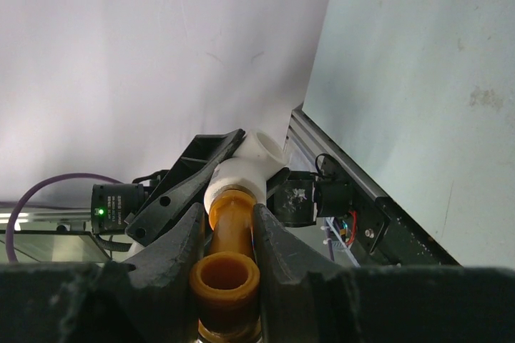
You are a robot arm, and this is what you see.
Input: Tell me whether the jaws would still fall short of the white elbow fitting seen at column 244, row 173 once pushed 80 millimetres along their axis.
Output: no
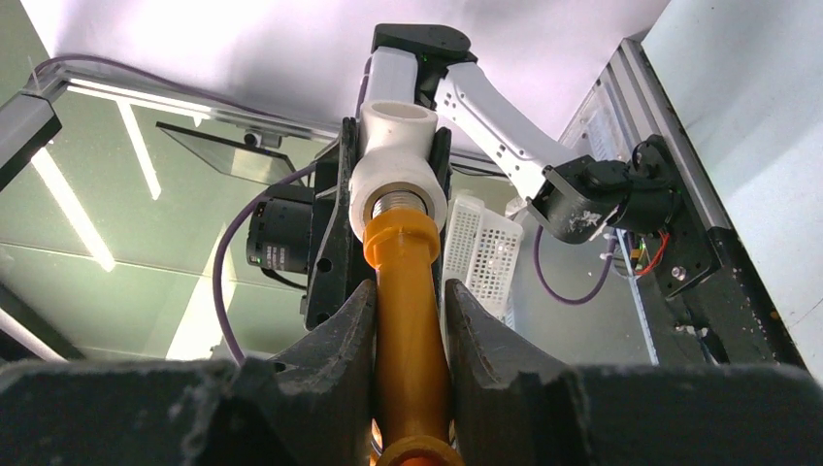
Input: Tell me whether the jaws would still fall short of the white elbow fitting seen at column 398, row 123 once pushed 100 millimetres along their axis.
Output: no
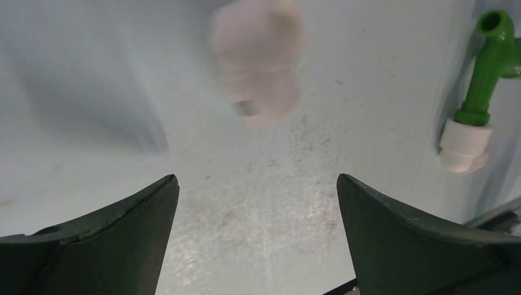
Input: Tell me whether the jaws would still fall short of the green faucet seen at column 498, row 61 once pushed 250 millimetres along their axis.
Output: no
